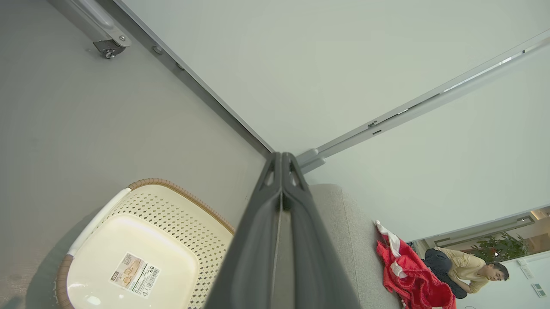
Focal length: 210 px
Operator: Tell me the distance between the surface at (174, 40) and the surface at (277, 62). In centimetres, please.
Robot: 33.5 centimetres
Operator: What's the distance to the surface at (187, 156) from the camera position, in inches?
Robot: 25.8 inches
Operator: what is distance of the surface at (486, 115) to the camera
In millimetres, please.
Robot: 741 millimetres
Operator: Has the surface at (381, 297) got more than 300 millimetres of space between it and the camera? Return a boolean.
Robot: true
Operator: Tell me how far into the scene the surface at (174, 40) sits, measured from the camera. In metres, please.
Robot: 0.662 metres
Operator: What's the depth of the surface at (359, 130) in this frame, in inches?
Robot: 33.0 inches
